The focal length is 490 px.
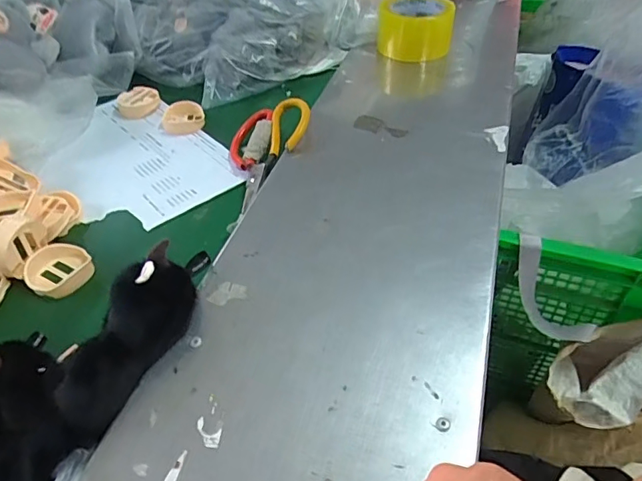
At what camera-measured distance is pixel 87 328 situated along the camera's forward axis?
1.438ft

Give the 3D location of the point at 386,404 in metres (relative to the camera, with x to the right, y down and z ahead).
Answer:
(0.045, 0.113, 0.339)

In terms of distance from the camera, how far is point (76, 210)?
52.6 cm

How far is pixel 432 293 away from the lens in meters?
0.407

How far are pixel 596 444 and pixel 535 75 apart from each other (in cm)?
77.2

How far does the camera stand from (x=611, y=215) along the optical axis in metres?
0.638

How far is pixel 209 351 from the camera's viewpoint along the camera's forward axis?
1.224 ft

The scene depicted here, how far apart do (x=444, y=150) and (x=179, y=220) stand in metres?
0.298

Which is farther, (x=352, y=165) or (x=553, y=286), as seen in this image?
(x=553, y=286)

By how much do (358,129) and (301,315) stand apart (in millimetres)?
275

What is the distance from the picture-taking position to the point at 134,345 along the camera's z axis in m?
0.356

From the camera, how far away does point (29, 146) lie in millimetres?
586

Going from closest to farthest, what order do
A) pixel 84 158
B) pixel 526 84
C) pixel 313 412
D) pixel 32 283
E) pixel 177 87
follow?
pixel 313 412
pixel 32 283
pixel 84 158
pixel 177 87
pixel 526 84

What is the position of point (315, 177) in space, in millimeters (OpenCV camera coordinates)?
(-6, -67, 524)

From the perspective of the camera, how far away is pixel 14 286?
1.484ft

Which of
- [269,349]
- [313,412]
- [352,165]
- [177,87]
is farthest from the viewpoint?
[177,87]

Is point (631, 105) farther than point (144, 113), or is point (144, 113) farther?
point (631, 105)

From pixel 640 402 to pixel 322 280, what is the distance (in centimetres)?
49.6

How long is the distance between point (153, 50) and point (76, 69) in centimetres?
11.0

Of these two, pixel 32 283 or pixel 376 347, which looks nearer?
pixel 376 347

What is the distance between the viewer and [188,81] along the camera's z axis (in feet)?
2.358

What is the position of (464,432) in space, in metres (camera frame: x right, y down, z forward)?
(0.094, 0.126, 0.321)

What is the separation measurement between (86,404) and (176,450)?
6.9 centimetres
